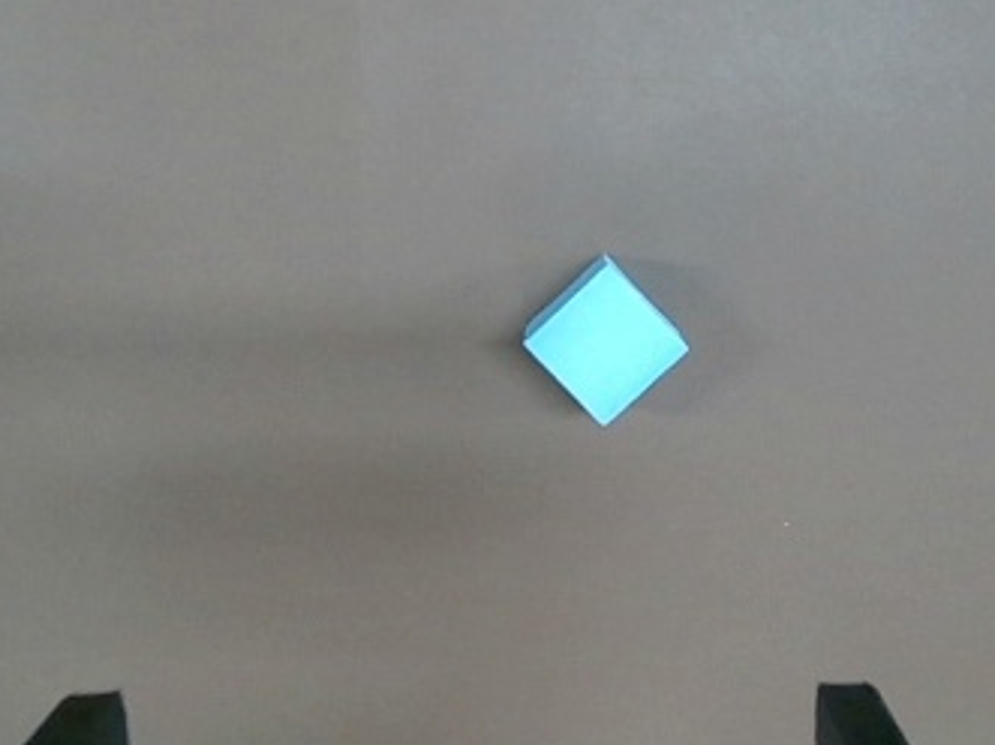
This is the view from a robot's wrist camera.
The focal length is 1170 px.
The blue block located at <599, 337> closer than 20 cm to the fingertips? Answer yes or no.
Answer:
No
